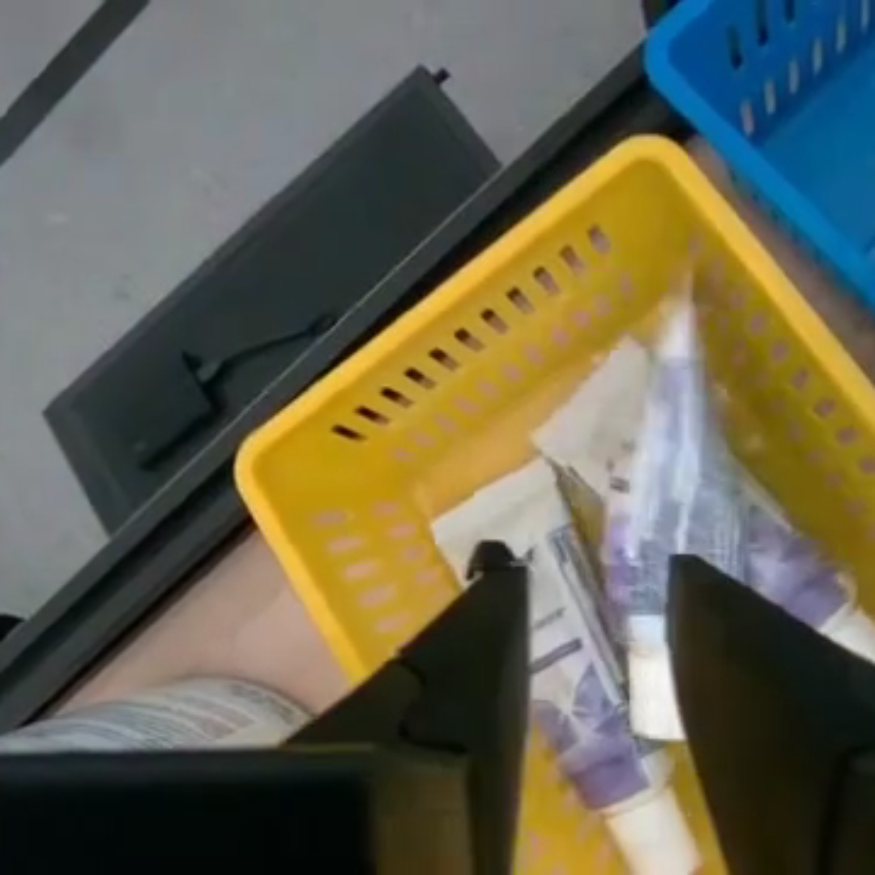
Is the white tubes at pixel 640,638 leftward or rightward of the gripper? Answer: right
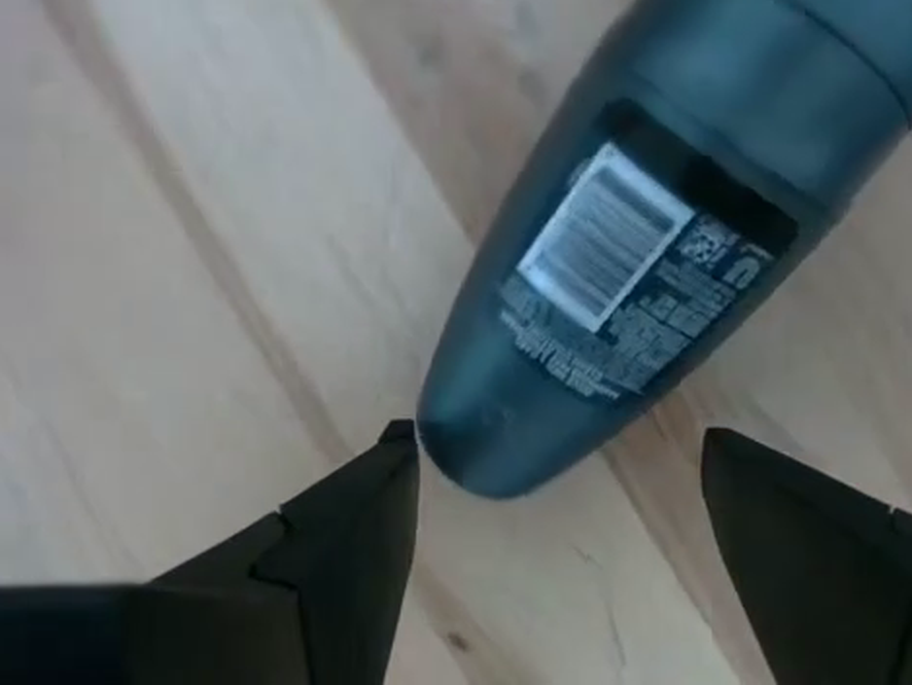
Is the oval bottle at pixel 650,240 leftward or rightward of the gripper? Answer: right
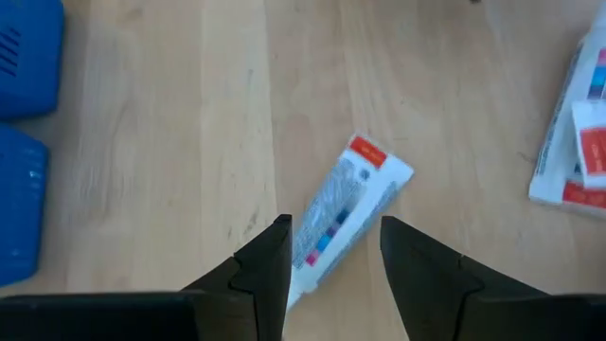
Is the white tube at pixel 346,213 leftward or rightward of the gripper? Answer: right
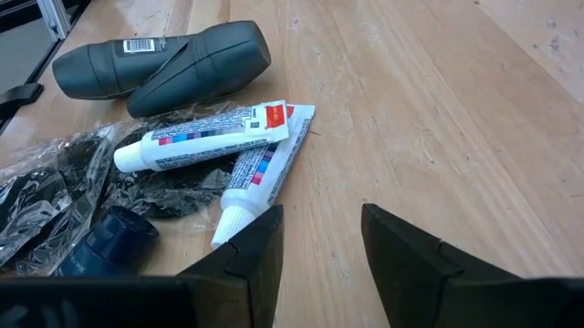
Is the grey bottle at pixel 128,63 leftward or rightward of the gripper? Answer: left
